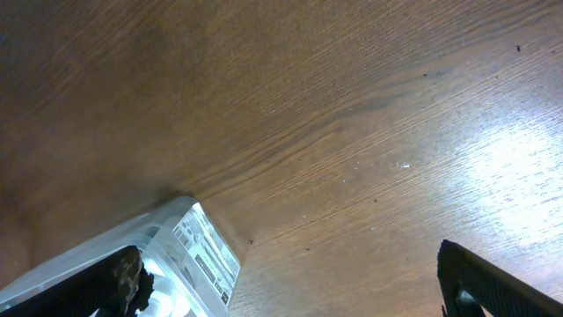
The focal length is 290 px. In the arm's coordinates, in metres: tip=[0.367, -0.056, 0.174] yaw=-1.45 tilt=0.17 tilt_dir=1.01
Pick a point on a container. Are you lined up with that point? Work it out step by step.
Container: at (190, 260)
Going straight down, the gripper lands at: (306, 133)
Offset right in the image ≈ -0.094 m
Offset up in the image ≈ -0.101 m
Image right, in the arm's axes = (cos(yaw), sin(yaw)) = (cos(-1.45), sin(-1.45)) = (0.121, -0.993)
Image up, in the arm's axes = (-sin(yaw), cos(yaw)) = (0.993, 0.121)
Move = offset right * image right + offset up * image up = -0.094 * (0.121, -0.993) + (-0.101) * (0.993, 0.121) = (-0.112, 0.081) m
New position = tip + move = (0.367, -0.056) + (-0.112, 0.081) = (0.255, 0.025) m
Distance to move = sqrt((-0.112)^2 + 0.081^2) = 0.138 m
Lined up (within 0.02 m)? 0.138 >= 0.02, so no
